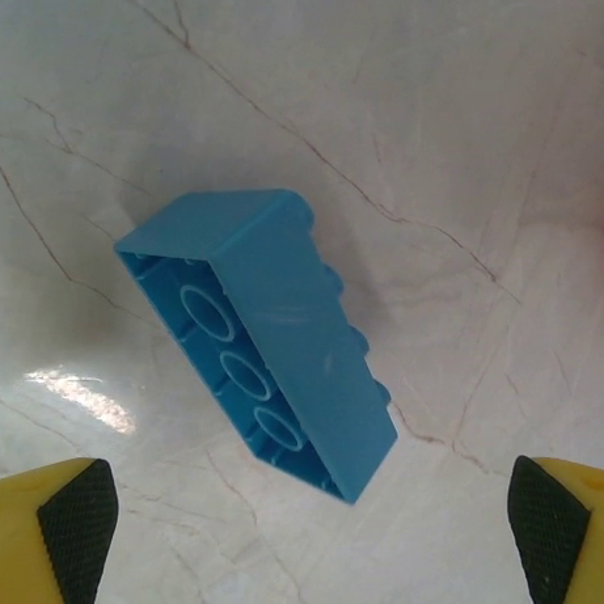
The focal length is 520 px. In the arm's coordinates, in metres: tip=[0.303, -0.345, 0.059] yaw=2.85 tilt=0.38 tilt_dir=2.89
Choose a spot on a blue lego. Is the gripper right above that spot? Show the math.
Blue lego: pixel (264, 342)
Where the gripper would land: (289, 441)
Gap right in the picture ~ -0.006 m
Gap up in the picture ~ 0.028 m
Picture right, in the arm's axes = (cos(yaw), sin(yaw)) = (cos(2.85), sin(2.85)) = (-0.958, 0.287)
Picture up, in the arm's axes = (-sin(yaw), cos(yaw)) = (-0.287, -0.958)
Move = gap right * picture right + gap up * picture up = -0.006 * (-0.958, 0.287) + 0.028 * (-0.287, -0.958) = (-0.002, -0.029) m
Target = tip + move = (0.303, -0.345) + (-0.002, -0.029) = (0.301, -0.374) m
Distance to move = sqrt((-0.002)**2 + (-0.029)**2) = 0.029 m
Lined up (within 0.02 m)? 0.029 >= 0.02, so no
